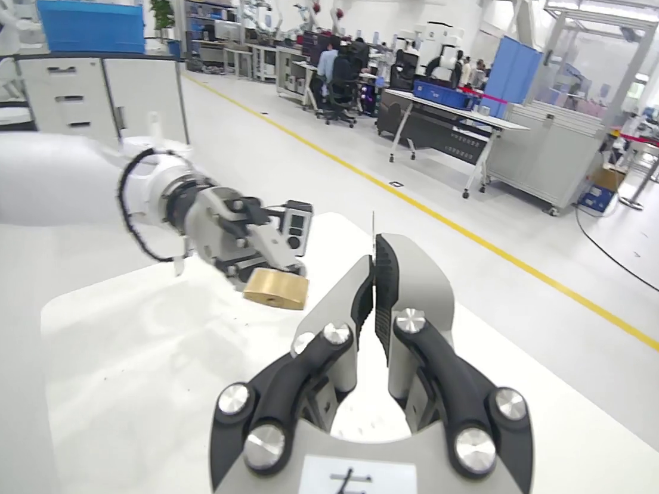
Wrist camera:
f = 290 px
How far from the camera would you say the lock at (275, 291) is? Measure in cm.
21 cm
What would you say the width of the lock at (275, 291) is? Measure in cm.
3 cm
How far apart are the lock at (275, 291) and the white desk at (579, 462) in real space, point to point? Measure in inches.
17 in
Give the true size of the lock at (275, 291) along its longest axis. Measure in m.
0.04 m
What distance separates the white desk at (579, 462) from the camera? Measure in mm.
339 mm
